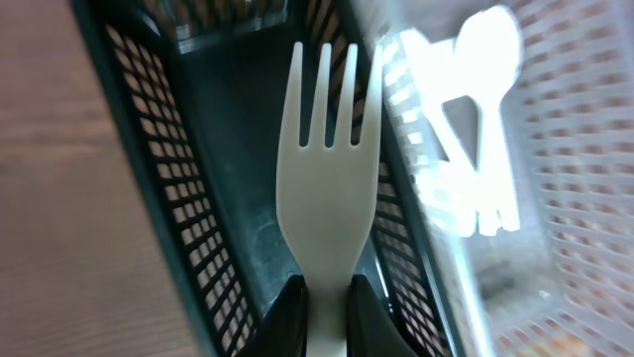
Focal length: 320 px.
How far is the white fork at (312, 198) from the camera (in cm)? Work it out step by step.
True span: about 2.6 cm
Edges: (277, 196), (375, 203)
Span in pixels = sqrt((375 - 277)^2 + (203 - 196)^2) = 98 px
Distance from the camera = focal length * true span / span in pixels = 320 * 2.6 / 98 = 8.5 cm
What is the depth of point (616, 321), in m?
0.24
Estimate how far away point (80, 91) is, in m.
0.22
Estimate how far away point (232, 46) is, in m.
0.23
